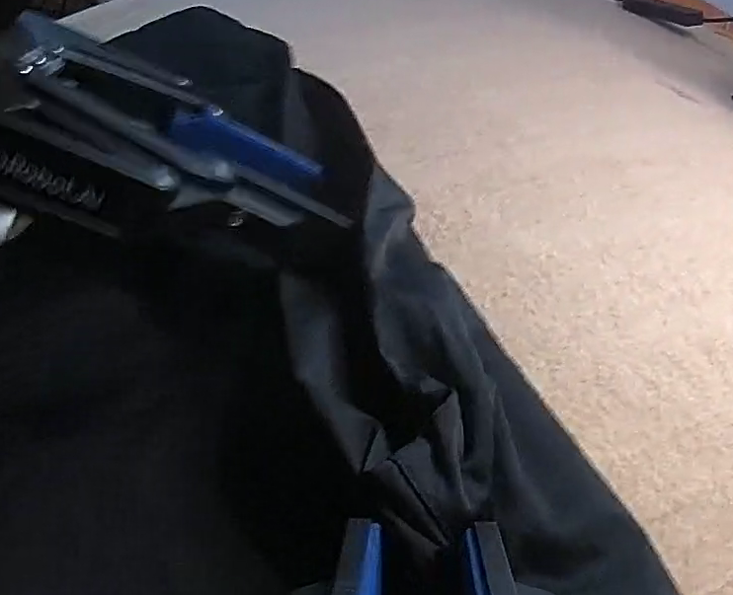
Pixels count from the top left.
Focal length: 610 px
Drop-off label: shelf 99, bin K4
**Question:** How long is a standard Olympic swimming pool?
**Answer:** An Olympic swimming pool is 50 metres long.

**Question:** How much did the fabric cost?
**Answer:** I can't tell the fabric's price from a photo.

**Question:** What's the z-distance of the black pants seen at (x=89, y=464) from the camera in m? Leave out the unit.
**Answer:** 0.163

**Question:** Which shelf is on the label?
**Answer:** Shelf 99

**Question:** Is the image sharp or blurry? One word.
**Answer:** Blurry

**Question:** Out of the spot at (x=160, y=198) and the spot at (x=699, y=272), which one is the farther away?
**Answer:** spot at (x=699, y=272)

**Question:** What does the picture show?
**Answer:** A robot gripper with blue-lined jaws is at a piece of crumpled black fabric on a light beige surface, with another mechanical gripper reaching in from the left.

